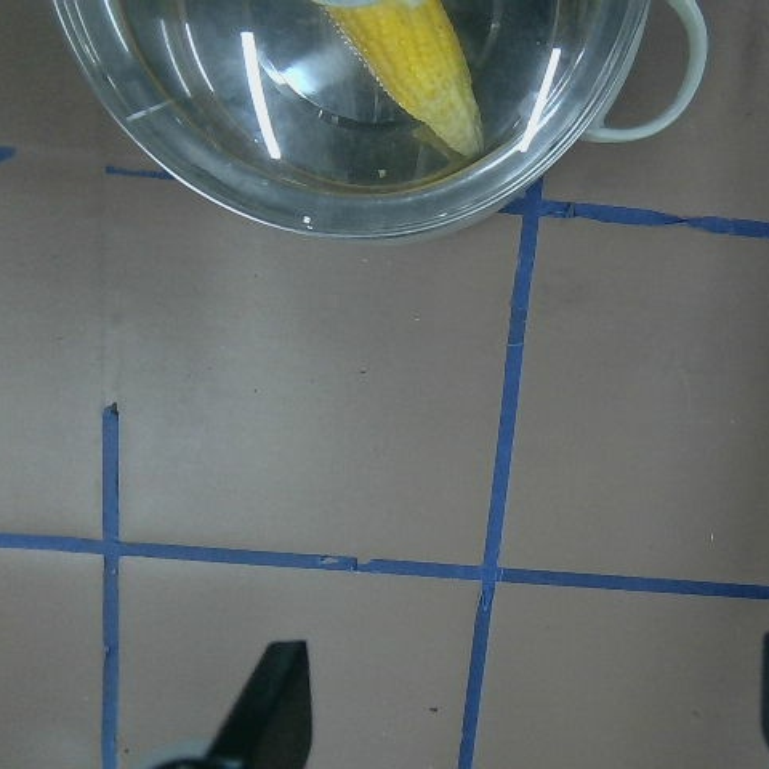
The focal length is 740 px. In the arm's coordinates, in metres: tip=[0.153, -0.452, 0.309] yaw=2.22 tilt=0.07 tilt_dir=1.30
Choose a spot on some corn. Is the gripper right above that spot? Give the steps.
Corn: pixel (406, 40)
Spot straight below the gripper: (476, 404)
Gap right in the image: about -0.034 m
Gap up in the image: about 0.187 m
Image right, in the arm's axes = (cos(yaw), sin(yaw)) = (cos(2.22), sin(2.22)) = (-0.605, 0.797)
Image up, in the arm's axes = (-sin(yaw), cos(yaw)) = (-0.797, -0.605)
Move = gap right * image right + gap up * image up = -0.034 * (-0.605, 0.797) + 0.187 * (-0.797, -0.605) = (-0.128, -0.140) m
Target = tip + move = (0.153, -0.452) + (-0.128, -0.140) = (0.025, -0.592) m
Length of the move = sqrt((-0.128)^2 + (-0.140)^2) = 0.190 m
Lined up (within 0.02 m)? 0.190 >= 0.02, so no
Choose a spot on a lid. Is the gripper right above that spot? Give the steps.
Lid: pixel (353, 119)
Spot straight below the gripper: (476, 404)
Gap right in the image: about -0.067 m
Gap up in the image: about 0.166 m
Image right, in the arm's axes = (cos(yaw), sin(yaw)) = (cos(2.22), sin(2.22)) = (-0.605, 0.797)
Image up, in the arm's axes = (-sin(yaw), cos(yaw)) = (-0.797, -0.605)
Move = gap right * image right + gap up * image up = -0.067 * (-0.605, 0.797) + 0.166 * (-0.797, -0.605) = (-0.092, -0.154) m
Target = tip + move = (0.153, -0.452) + (-0.092, -0.154) = (0.061, -0.606) m
Length of the move = sqrt((-0.092)^2 + (-0.154)^2) = 0.179 m
Lined up (within 0.02 m)? 0.179 >= 0.02, so no
